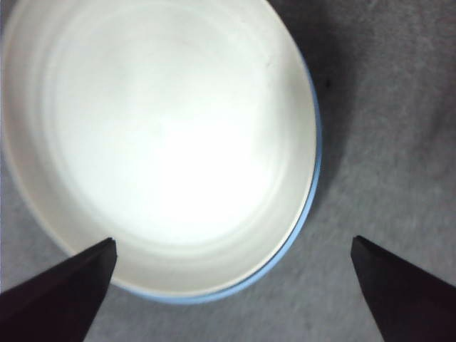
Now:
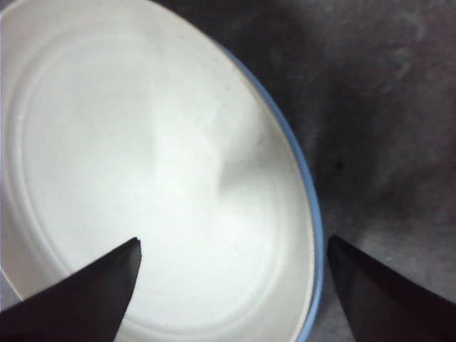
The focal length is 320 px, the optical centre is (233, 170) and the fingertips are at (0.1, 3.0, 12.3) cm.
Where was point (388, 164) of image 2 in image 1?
[363, 77]
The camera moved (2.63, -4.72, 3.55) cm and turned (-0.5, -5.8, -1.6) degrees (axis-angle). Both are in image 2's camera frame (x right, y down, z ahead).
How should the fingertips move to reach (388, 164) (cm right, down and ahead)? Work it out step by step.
In image 1: (363, 77)
Lens distortion: small
Without the rotation = (363, 77) rotated by (0.5, 5.8, 1.6) degrees = (406, 74)
Shift in y = 74 - 164 = -90 px
Pixels from centre = 74 - 170 = -96 px
Depth = (focal length * move down - pixels from centre * move ahead) / shift = (320 * (-4.72) - (-96) * 3.55) / (-90) = (-1510.4 - (-340.8)) / (-90) = -1169.6 / (-90) = 13.0 cm
Right of the camera = (x - centre x) * depth / focal length = (388 - 233) * 13.0 / 320 = 6.3 cm
Down from the camera = (y - centre y) * depth / focal length = (164 - 170) * 13.0 / 320 = -0.2 cm
From the fingertips = (right, down, depth) - fingertips = (6.3, -0.2, 13.0) - (0.1, 3.0, 12.3) = (6.2, -3.2, 0.7) cm
Is that point where the fingertips would close? no
